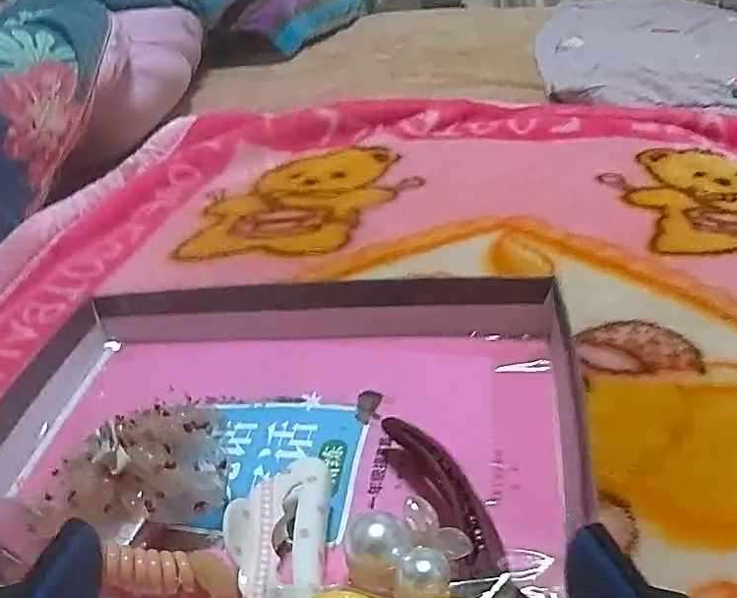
The dark red clip near [439, 478] is at a depth of 9.0 in.
The distance from the camera to the spot at pixel [271, 173] comes out to 24.0 in.
Comparing the shallow pink box near [572, 370] and the lilac cloth near [734, 65], the more distant object is the lilac cloth.
Measured from the camera, the closer of the spot at pixel [75, 57] and the sheer bow clip near [153, 468] is the sheer bow clip near [153, 468].
